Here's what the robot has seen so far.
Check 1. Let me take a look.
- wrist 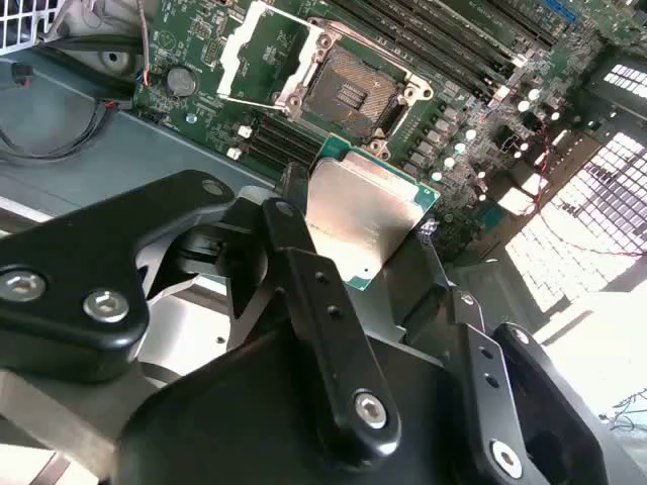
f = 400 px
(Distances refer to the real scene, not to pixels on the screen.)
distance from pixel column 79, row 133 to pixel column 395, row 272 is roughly 22.7 centimeters
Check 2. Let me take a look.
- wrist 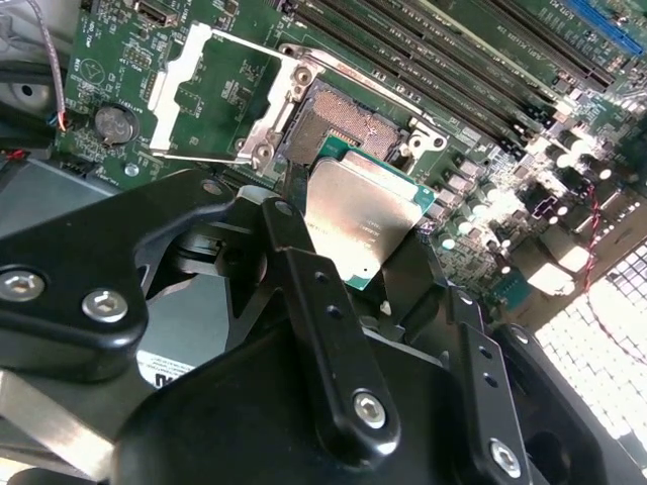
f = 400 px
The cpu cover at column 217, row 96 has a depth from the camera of 21.1 centimeters.
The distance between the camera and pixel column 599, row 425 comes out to 9.1 centimeters.
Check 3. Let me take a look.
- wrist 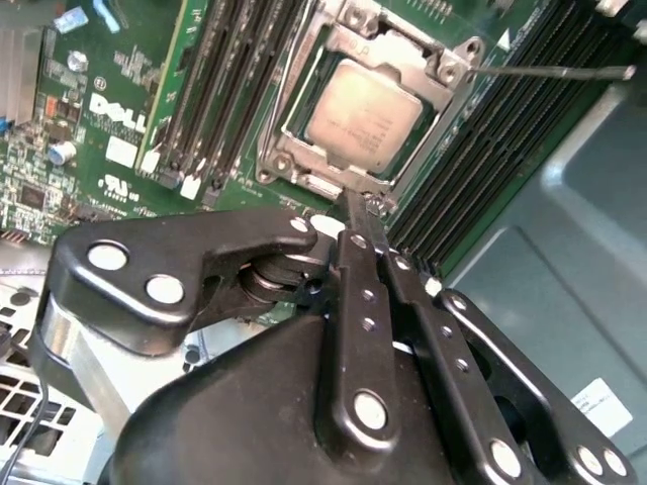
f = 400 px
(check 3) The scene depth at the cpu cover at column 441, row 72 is 16.7 centimeters.
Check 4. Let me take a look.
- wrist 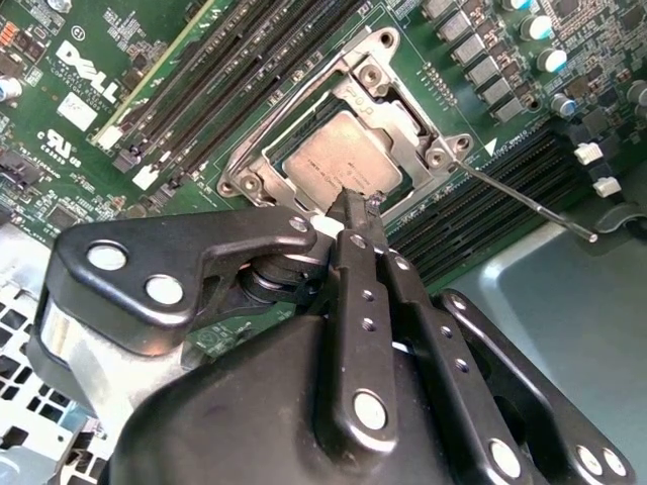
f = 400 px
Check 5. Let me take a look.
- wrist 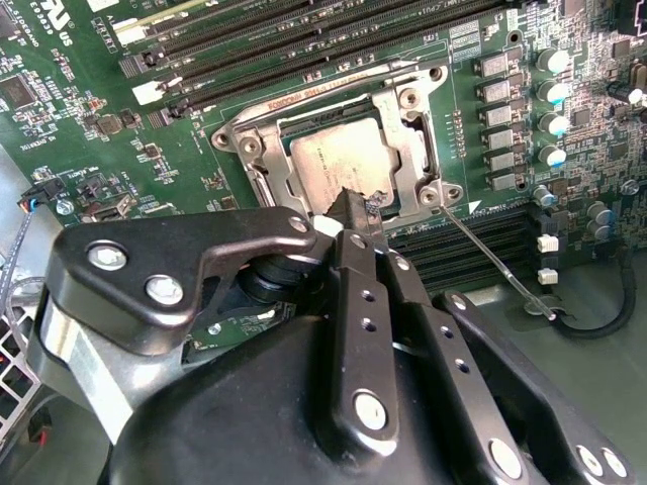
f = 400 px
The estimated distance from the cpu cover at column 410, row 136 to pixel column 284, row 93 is 5.5 centimeters.
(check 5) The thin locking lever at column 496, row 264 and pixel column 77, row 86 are 20.8 centimeters apart.
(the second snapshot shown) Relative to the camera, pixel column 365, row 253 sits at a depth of 15.5 centimeters.
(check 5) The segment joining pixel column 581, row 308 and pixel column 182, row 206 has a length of 20.0 centimeters.
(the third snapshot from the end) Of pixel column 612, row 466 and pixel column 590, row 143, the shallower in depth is pixel column 612, row 466.
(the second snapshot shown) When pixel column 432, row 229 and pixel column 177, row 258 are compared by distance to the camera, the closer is pixel column 177, row 258.
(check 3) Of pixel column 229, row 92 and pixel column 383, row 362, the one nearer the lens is pixel column 383, row 362.
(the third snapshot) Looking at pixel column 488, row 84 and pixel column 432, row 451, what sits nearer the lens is pixel column 432, row 451.
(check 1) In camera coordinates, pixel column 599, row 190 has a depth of 26.4 centimeters.
